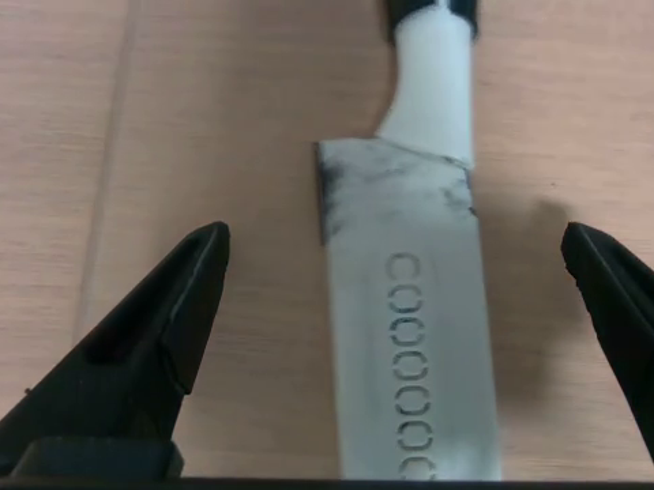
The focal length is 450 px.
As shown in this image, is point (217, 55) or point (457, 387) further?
point (217, 55)

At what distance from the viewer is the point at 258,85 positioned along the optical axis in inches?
6.44

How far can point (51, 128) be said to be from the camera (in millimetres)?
162

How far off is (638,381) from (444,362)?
0.150 ft

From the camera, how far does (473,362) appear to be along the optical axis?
12.2 centimetres

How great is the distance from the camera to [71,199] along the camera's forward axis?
0.510 ft

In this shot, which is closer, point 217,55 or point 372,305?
point 372,305

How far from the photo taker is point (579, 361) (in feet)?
0.440

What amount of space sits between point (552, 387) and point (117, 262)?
0.144 m

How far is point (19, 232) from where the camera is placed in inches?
6.03

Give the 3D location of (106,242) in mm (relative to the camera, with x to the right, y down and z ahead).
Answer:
(-71, -1, 151)

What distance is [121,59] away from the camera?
0.169 metres

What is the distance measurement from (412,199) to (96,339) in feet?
0.286

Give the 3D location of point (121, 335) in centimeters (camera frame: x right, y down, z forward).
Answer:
(-4.0, 1.8, 9.0)

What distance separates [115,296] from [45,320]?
2.2cm

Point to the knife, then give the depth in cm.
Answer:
(408, 339), 12.0 cm

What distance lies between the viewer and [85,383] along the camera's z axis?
0.248 feet
